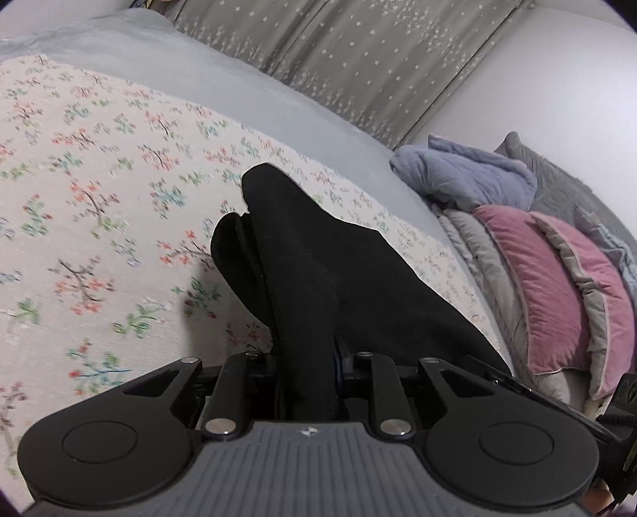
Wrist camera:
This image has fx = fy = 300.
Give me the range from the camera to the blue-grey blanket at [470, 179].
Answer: Roughly 35.9 inches
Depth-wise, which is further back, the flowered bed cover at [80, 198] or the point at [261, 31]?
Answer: The point at [261, 31]
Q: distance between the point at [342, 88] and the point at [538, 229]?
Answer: Roughly 69.2 inches
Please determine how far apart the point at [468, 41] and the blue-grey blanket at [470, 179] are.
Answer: Roughly 68.4 inches
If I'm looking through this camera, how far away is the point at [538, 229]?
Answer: Roughly 26.4 inches
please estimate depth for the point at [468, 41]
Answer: Roughly 60.3 inches
